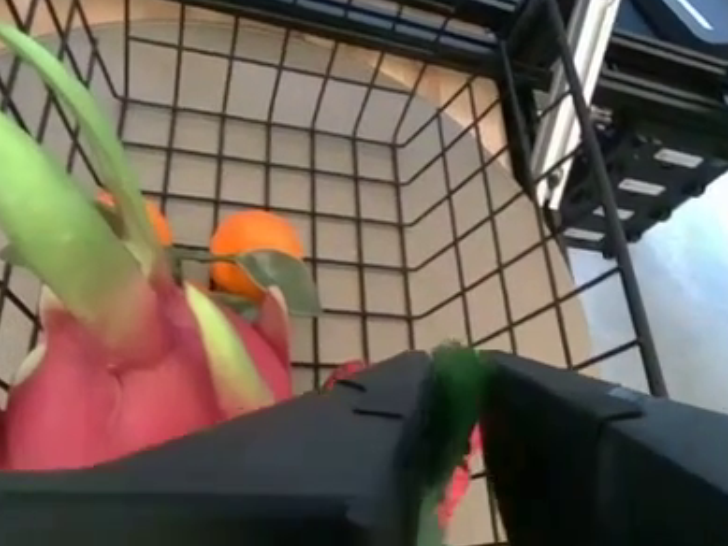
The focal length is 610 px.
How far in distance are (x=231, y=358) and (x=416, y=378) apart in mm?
111

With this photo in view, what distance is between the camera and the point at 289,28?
38.7cm

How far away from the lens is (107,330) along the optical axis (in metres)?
0.17

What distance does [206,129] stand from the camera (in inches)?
13.82

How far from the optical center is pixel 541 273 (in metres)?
0.37

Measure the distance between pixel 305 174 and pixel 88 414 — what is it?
0.711ft

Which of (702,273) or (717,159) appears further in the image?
(702,273)

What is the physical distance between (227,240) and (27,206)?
0.466 ft

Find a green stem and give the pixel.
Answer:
(453, 397)

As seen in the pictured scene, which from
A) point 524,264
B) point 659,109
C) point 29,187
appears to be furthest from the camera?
point 659,109

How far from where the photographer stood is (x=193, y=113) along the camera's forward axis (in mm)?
354

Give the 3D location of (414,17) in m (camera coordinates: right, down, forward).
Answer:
(0.036, -0.179, 0.423)

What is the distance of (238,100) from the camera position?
1.215 ft

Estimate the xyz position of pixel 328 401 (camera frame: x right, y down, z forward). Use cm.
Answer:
(-0.4, 1.5, 6.9)

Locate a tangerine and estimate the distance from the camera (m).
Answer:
(253, 238), 0.278 m

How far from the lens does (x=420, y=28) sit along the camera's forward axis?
0.42m

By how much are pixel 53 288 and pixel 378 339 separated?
19.2cm

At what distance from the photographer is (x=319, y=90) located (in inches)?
15.78

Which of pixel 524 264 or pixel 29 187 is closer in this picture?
pixel 29 187
